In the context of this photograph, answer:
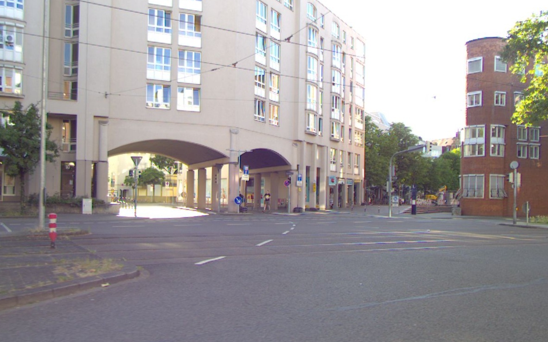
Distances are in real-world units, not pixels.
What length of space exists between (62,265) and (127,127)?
26.4 meters

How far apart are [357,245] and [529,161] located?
153 feet

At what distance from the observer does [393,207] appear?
4920 centimetres

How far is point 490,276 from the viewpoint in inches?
334

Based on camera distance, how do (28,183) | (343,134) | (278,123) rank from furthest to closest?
(343,134) → (278,123) → (28,183)

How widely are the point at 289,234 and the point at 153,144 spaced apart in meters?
28.4

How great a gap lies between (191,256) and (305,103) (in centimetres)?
3731

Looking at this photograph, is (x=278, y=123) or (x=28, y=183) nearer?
(x=28, y=183)

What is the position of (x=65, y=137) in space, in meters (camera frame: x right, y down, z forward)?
(-15.17, -2.40, 31.74)

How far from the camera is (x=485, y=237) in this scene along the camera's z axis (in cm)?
1671

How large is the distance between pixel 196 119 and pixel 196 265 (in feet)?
89.3

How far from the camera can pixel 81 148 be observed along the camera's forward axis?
30.3 meters

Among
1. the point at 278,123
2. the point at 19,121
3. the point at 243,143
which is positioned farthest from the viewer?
the point at 278,123

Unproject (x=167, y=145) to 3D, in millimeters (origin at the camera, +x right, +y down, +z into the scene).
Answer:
(-9661, -2279, 40397)

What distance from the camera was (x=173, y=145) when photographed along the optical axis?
132 ft

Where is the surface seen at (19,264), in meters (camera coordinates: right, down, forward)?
(-4.32, 1.52, 7.22)

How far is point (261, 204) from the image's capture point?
1739 inches

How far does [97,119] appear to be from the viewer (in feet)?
102

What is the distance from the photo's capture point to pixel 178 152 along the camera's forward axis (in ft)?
144

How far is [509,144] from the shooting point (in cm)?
5082

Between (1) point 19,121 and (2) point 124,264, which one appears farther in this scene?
(1) point 19,121

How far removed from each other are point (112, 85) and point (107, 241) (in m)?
23.0
